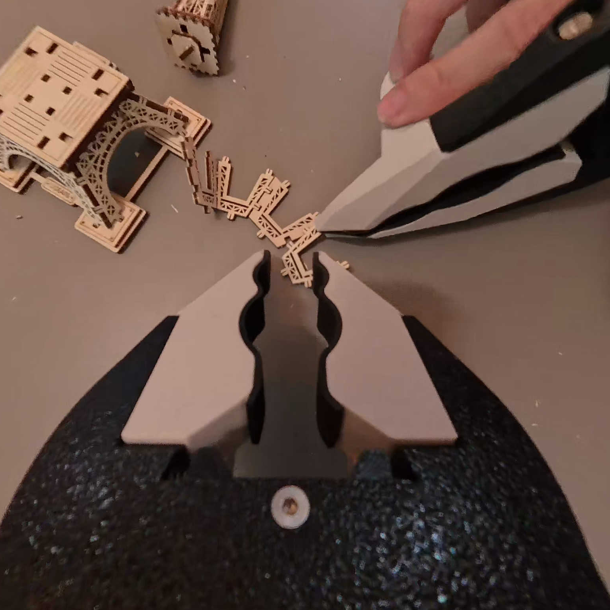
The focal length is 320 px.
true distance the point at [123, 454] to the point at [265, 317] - 99 millimetres
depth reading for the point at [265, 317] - 157 millimetres
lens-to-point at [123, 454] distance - 61 millimetres
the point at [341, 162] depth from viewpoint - 167 millimetres
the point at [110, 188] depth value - 154 millimetres
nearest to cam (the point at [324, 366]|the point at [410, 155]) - The point at [324, 366]
